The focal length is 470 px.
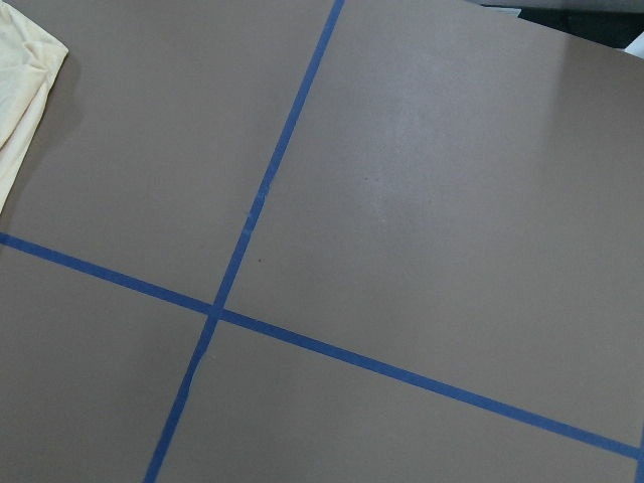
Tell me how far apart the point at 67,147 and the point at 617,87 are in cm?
56.6

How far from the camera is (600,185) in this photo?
1.530ft

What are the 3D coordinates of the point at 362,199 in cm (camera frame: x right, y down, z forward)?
(3.8, -3.9, 44.9)

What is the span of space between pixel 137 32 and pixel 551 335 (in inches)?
19.91

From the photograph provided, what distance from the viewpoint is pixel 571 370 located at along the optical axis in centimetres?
42.1

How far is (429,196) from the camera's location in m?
0.454

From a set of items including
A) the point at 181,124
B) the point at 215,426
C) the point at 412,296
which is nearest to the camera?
the point at 215,426

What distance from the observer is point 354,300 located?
1.398 ft

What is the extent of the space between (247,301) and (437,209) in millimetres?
201

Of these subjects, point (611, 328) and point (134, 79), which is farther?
point (134, 79)

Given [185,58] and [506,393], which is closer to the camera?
[506,393]

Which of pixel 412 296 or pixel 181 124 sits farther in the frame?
pixel 181 124

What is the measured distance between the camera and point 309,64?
0.481 metres

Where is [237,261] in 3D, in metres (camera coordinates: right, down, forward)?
(-0.079, 0.019, 0.428)

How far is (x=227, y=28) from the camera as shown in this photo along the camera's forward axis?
485 mm

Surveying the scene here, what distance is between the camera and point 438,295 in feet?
1.416

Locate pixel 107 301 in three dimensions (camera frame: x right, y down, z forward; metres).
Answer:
(-0.192, 0.055, 0.414)

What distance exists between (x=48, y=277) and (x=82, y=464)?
0.162 meters

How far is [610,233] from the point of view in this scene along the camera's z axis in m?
0.455

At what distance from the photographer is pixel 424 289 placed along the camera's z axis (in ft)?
1.418

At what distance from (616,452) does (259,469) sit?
31.2 centimetres

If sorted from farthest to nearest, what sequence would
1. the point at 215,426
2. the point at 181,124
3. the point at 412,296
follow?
the point at 181,124 > the point at 412,296 > the point at 215,426

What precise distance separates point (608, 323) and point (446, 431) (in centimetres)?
18.5
